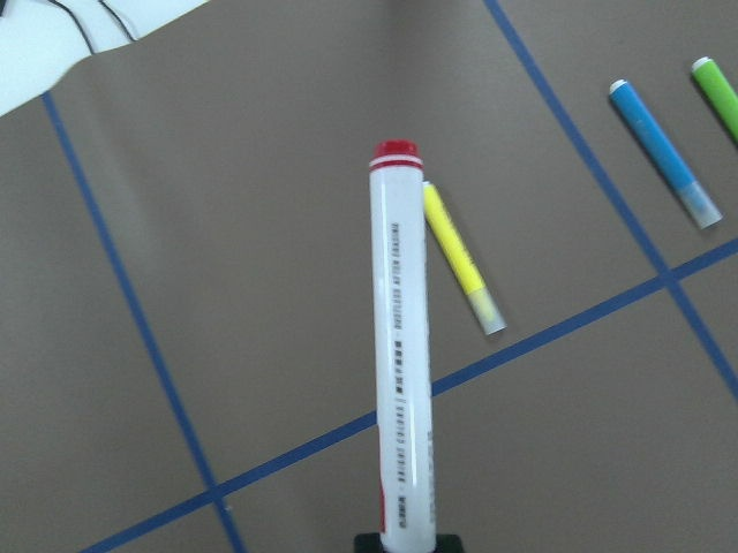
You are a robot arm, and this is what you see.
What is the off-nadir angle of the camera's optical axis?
Roughly 11 deg.
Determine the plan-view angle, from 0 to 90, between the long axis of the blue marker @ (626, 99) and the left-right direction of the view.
Roughly 61 deg.
